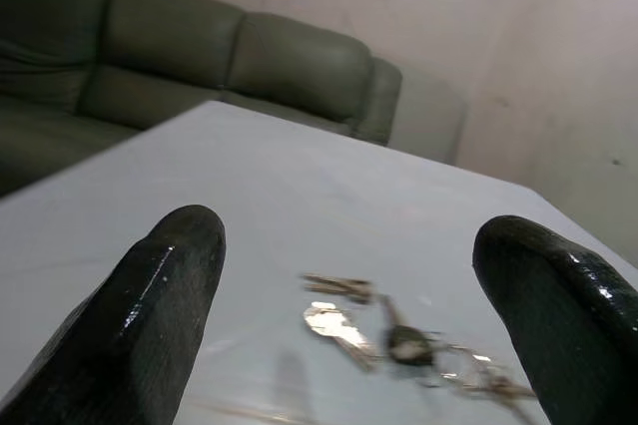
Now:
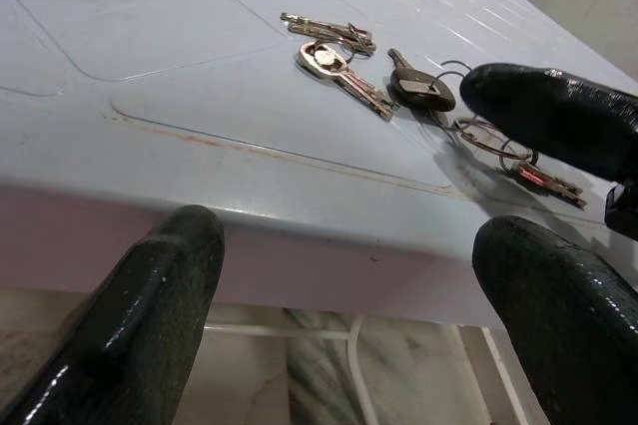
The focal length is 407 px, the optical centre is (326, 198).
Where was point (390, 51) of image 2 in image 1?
[386, 297]
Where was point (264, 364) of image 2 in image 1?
out of view
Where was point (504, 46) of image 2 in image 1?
hidden
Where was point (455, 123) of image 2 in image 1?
[430, 371]
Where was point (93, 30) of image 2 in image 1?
hidden
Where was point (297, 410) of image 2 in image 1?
out of view
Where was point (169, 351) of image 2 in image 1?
on the gripper
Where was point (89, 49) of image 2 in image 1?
hidden
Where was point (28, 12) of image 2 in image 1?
hidden
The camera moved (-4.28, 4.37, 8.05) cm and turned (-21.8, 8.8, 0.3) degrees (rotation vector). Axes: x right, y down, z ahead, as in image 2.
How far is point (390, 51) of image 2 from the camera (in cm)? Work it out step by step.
Same point in image 1: (386, 297)
Lens distortion: small
Corrected for the turn = (386, 297) rotated by (21.8, -8.8, -0.3) degrees = (322, 139)
Parallax in y = 139 - 51 = 88 px
Pixels from centre = 139 - 198 = -59 px
Depth = (focal length · move down - pixels from centre · move ahead) / parallax = (407 · 4.37 - (-59) · 8.05) / 88 = (1778.59 - (-474.95)) / 88 = 2253.54 / 88 = 25.6 cm
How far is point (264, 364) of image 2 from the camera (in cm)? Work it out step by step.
Same point in image 1: out of view, so can't triangulate
Estimated depth ≈ 83.8 cm
